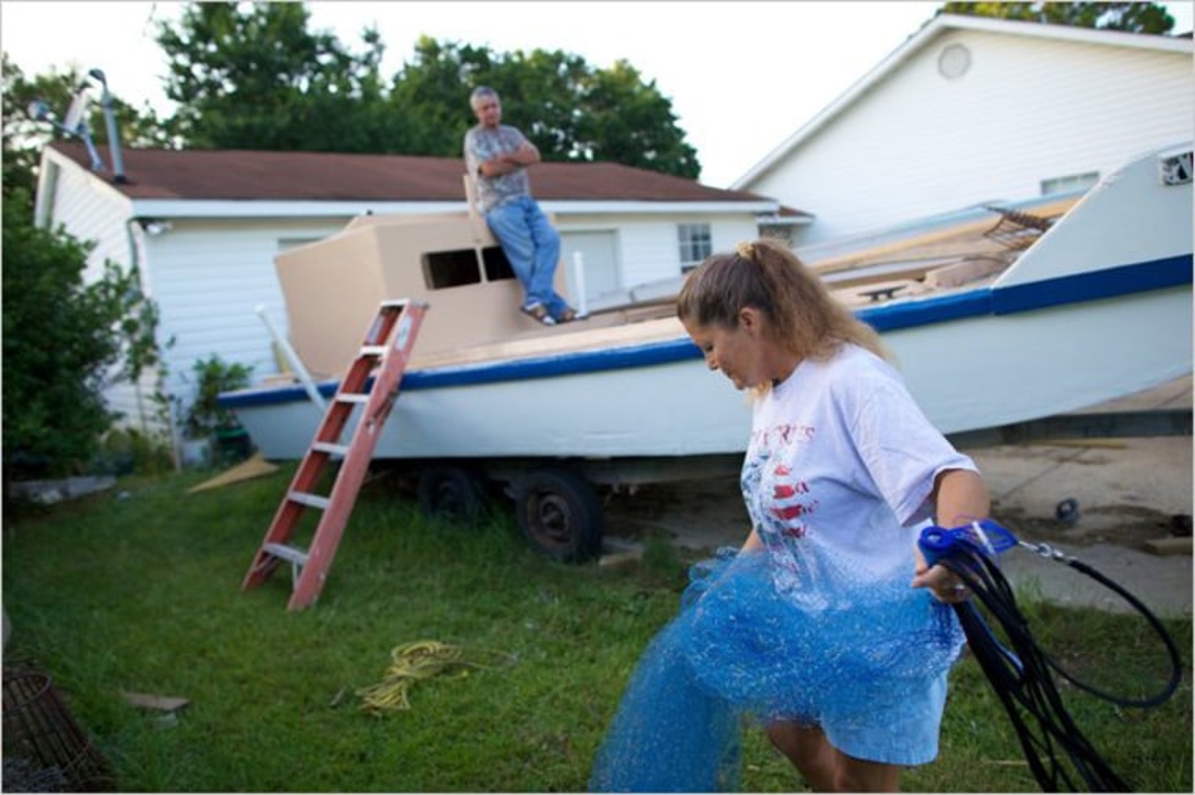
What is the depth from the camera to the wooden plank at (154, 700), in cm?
400.0
